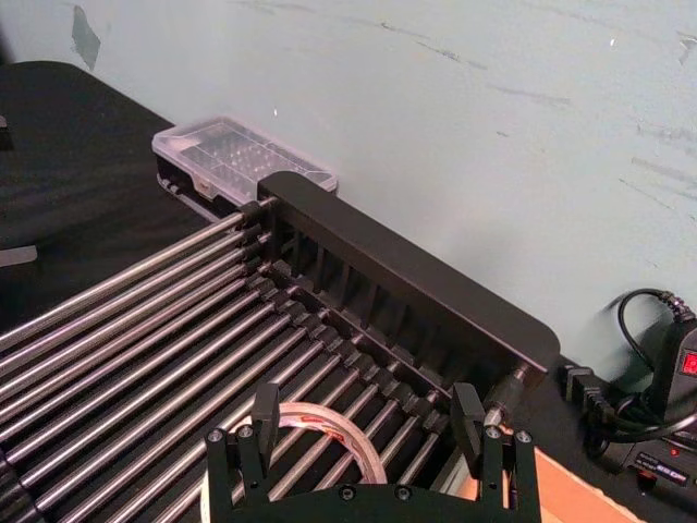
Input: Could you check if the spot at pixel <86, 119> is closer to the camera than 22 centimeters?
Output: No
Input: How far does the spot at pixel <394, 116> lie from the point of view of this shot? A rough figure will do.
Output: About 33 centimeters
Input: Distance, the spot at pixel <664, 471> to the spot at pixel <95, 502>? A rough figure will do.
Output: About 31 centimeters
